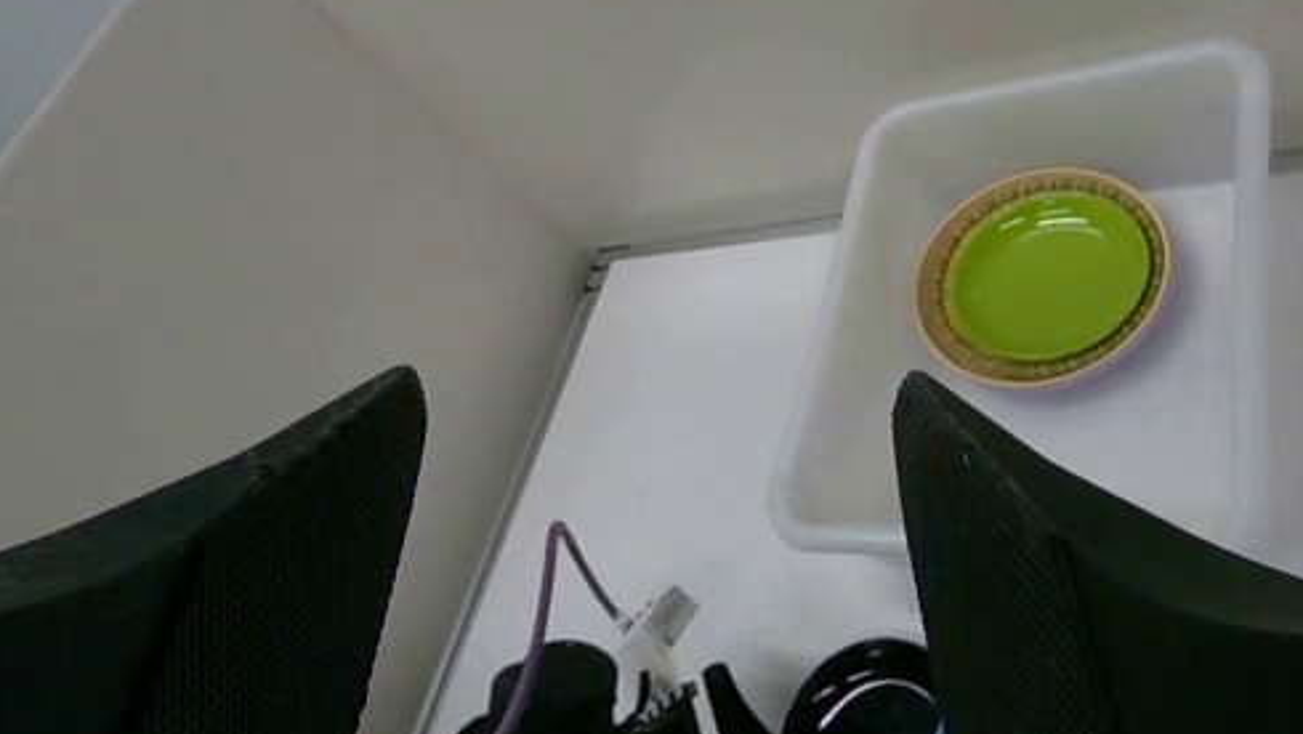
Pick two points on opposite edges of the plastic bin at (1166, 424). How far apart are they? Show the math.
Physical span ~ 30.3 cm
Edges: (825, 297), (1264, 297)
Apparent span = 1264 - 825 = 439 px
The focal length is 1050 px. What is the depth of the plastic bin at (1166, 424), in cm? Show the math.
Distance from the camera = focal length * physical span / apparent span = 1050 * 30.3 / 439 = 72.5 cm
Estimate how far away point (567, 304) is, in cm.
123.1
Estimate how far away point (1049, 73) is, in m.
0.808
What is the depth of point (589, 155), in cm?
108.4
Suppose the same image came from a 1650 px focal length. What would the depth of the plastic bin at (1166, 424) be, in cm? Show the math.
Distance from the camera = focal length * physical span / apparent span = 1650 * 30.3 / 439 = 113.9 cm
